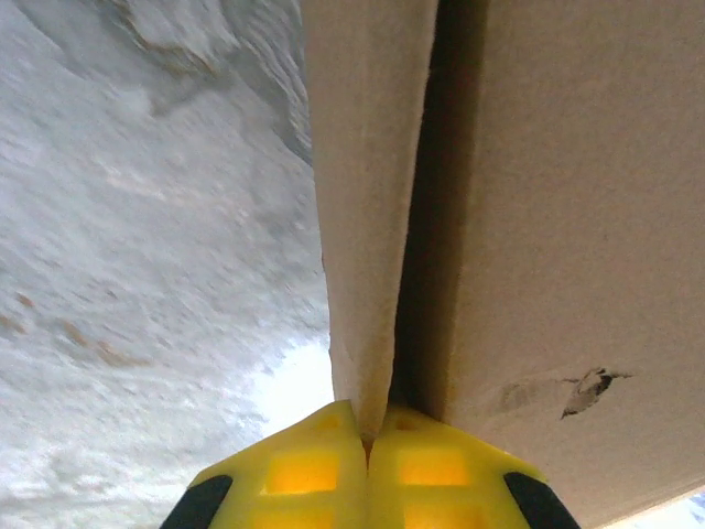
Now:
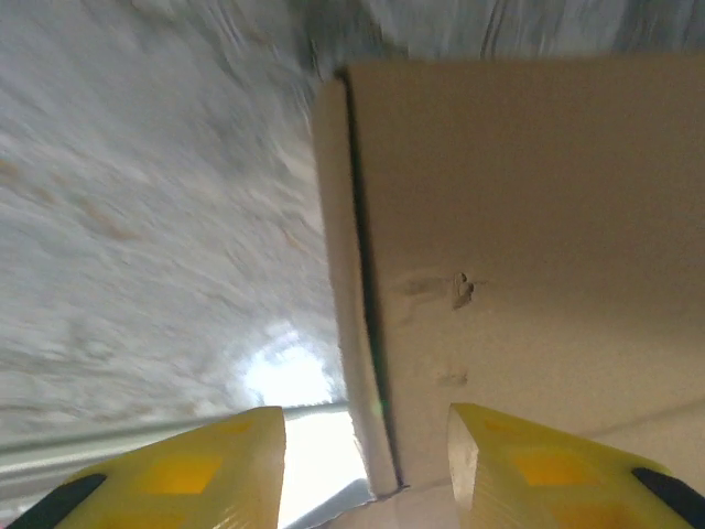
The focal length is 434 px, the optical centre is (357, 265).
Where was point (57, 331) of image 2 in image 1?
[34, 469]
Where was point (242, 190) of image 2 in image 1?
[298, 298]
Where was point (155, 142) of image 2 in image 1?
[176, 247]
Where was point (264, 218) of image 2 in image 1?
[323, 328]
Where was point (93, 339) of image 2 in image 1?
[83, 473]
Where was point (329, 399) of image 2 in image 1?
hidden
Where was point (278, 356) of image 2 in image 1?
hidden
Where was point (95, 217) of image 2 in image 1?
[84, 344]
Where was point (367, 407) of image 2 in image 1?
moved
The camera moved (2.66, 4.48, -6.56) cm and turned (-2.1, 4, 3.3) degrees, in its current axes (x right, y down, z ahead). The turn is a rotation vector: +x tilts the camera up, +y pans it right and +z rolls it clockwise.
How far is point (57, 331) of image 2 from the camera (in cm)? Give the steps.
In image 1: (34, 469)
Lens distortion: small
With the camera's turn undone = (34, 469) rotated by (2.1, -4, -3.3) degrees = (3, 480)
Parallax in y = 480 − 331 = 149 px
Pixels from centre = 480 − 265 = 215 px
Depth = (focal length × move down − pixels from centre × move ahead) ÷ parallax = (434 × 4.48 − 215 × (-6.56)) ÷ 149 = (1944.32 − (-1410.4)) ÷ 149 = 3354.72 ÷ 149 = 22.5 cm
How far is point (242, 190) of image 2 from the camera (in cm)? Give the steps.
In image 1: (298, 298)
Lens distortion: small
With the camera's turn undone = (298, 298) rotated by (2.1, -4, -3.3) degrees = (269, 287)
Parallax in y = 287 − 190 = 97 px
Pixels from centre = 287 − 265 = 22 px
Depth = (focal length × move down − pixels from centre × move ahead) ÷ parallax = (434 × 4.48 − 22 × (-6.56)) ÷ 97 = (1944.32 − (-144.32)) ÷ 97 = 2088.64 ÷ 97 = 21.5 cm
